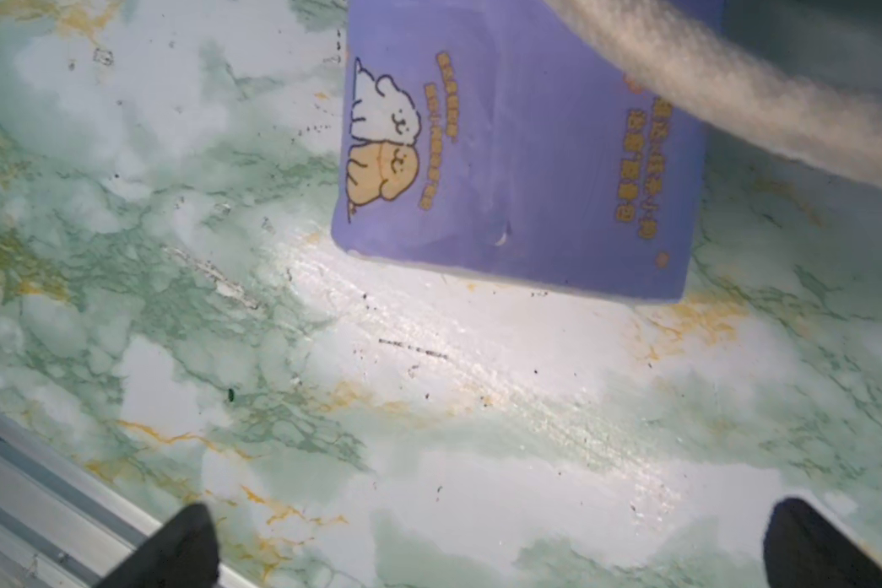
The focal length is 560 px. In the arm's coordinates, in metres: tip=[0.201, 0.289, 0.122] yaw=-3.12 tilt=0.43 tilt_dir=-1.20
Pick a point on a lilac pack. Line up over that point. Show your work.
Lilac pack: at (522, 168)
Going straight down, the gripper lands at: (528, 341)
Error right in the image ≈ 0.002 m
Error up in the image ≈ 0.058 m
Image right, in the arm's axes = (cos(yaw), sin(yaw)) = (cos(-3.12), sin(-3.12)) = (-1.000, -0.022)
Image up, in the arm's axes = (-sin(yaw), cos(yaw)) = (0.022, -1.000)
Move = error right * image right + error up * image up = 0.002 * (-1.000, -0.022) + 0.058 * (0.022, -1.000) = (-0.001, -0.058) m
Goal = tip + move = (0.201, 0.289) + (-0.001, -0.058) = (0.200, 0.231) m
Distance to move = sqrt((-0.001)^2 + (-0.058)^2) = 0.058 m
Lined up already (within 0.02 m)? 0.058 >= 0.02, so no
